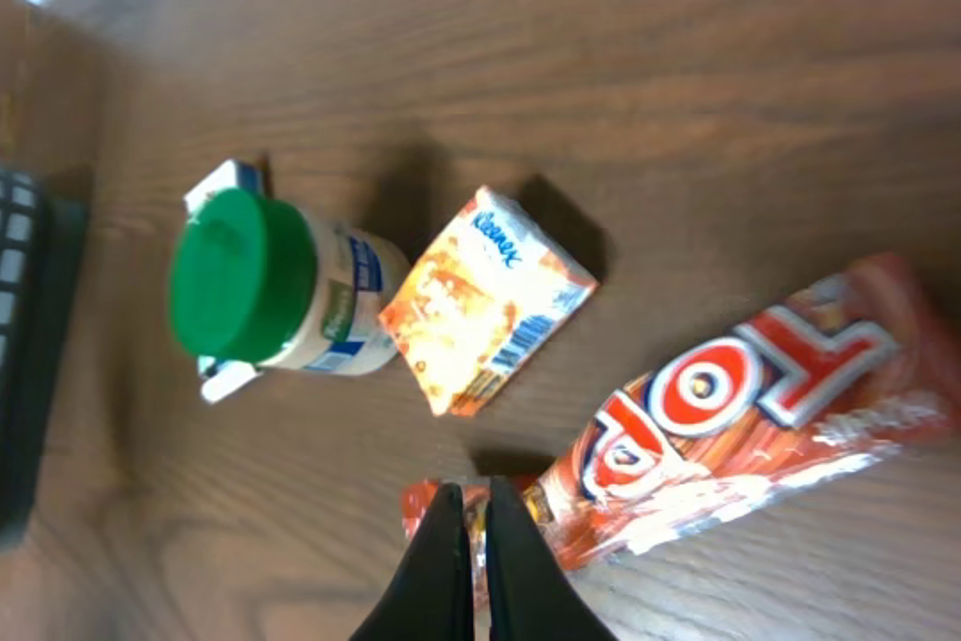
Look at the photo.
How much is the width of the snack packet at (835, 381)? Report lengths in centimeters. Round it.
4cm
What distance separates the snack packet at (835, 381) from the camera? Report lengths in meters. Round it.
0.14m
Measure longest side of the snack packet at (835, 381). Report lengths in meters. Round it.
0.12m
